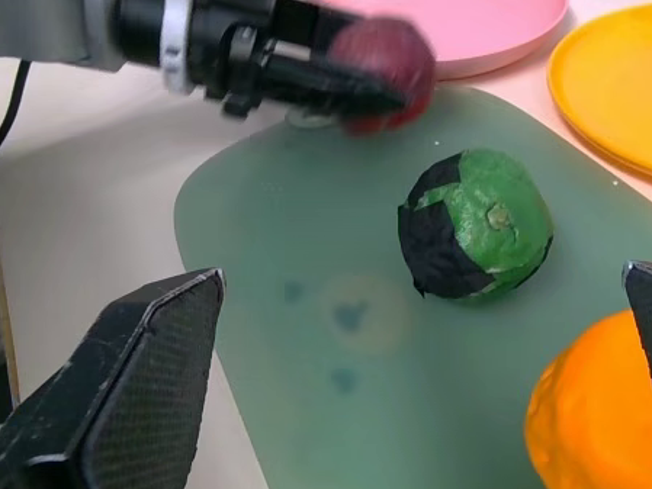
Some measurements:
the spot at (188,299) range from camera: 0.09 meters.
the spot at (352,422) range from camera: 0.21 meters.
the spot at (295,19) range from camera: 0.30 meters.
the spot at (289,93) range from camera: 0.27 meters.
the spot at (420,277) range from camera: 0.22 meters.
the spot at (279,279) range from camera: 0.27 meters.
